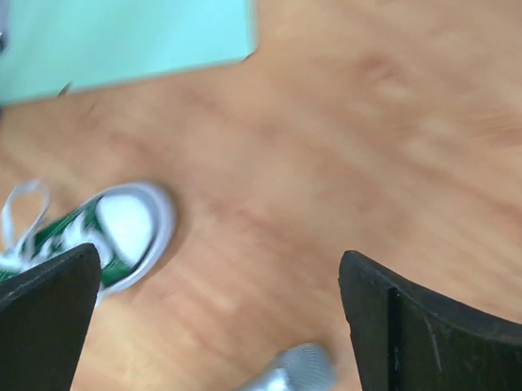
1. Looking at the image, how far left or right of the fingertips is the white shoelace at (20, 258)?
19.4 cm left
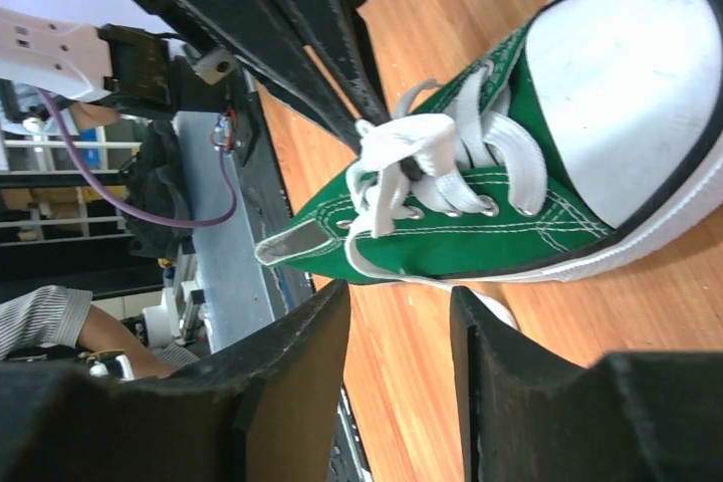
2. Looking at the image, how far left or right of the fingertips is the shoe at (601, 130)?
5.7 cm right
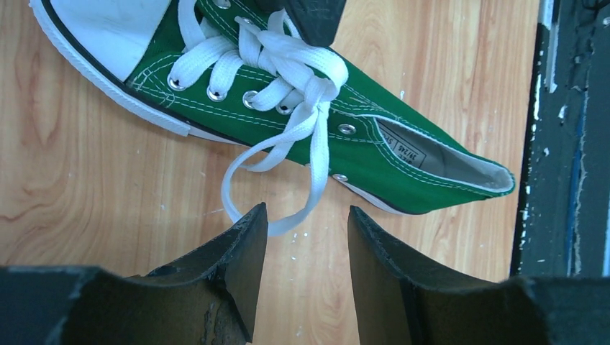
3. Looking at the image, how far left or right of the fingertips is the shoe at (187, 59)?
5.5 cm left
